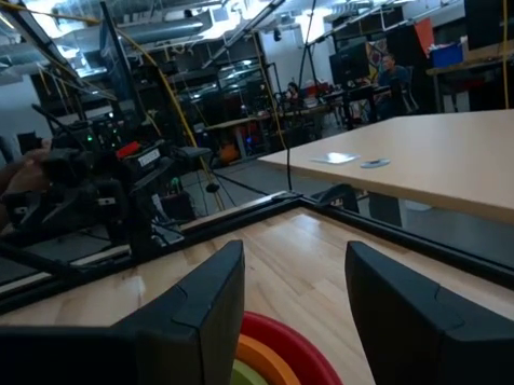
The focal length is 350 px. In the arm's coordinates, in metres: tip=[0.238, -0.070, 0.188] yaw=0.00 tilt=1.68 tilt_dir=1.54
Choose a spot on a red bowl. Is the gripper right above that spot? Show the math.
Red bowl: at (308, 362)
Going straight down, the gripper lands: below the picture
Gap right in the picture: about -0.006 m
Gap up in the picture: about 0.079 m
Picture right, in the arm's axes = (cos(yaw), sin(yaw)) = (cos(0.00), sin(0.00)) = (1.000, 0.000)
Picture up, in the arm's axes = (-sin(yaw), cos(yaw)) = (0.000, 1.000)
Move = gap right * picture right + gap up * picture up = -0.006 * (1.000, 0.000) + 0.079 * (0.000, 1.000) = (-0.006, 0.079) m
Target = tip + move = (0.238, -0.070) + (-0.006, 0.079) = (0.232, 0.009) m
Length of the move = sqrt((-0.006)^2 + 0.079^2) = 0.079 m
Lined up (within 0.02 m)? 0.079 >= 0.02, so no
